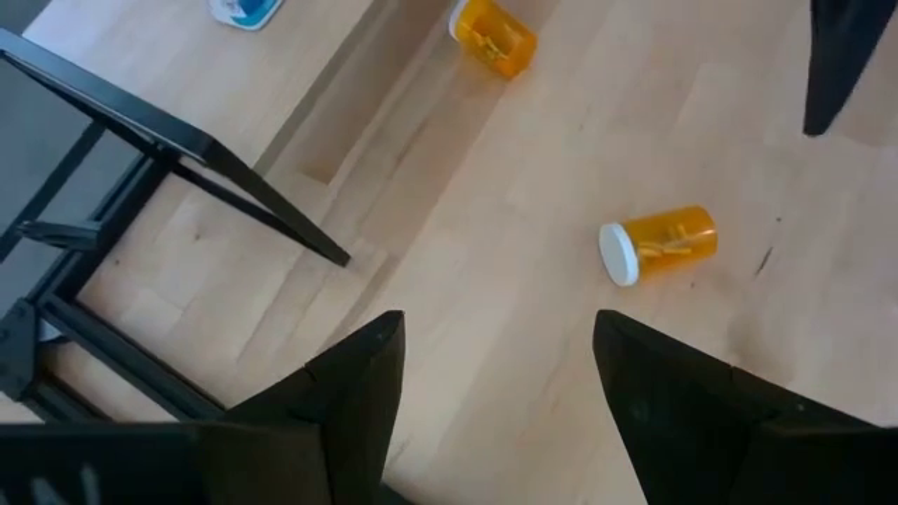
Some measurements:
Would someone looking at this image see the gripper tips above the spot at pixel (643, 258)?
no
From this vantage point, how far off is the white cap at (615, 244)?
12.1 inches
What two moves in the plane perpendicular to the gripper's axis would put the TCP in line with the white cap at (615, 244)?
right: 3.9 inches and down: 1.6 inches
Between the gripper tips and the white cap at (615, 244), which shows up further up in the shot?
the white cap at (615, 244)
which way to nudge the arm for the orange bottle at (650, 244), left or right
right
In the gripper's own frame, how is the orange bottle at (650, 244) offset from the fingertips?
right: 4.7 inches, down: 1.5 inches and forward: 7.5 inches
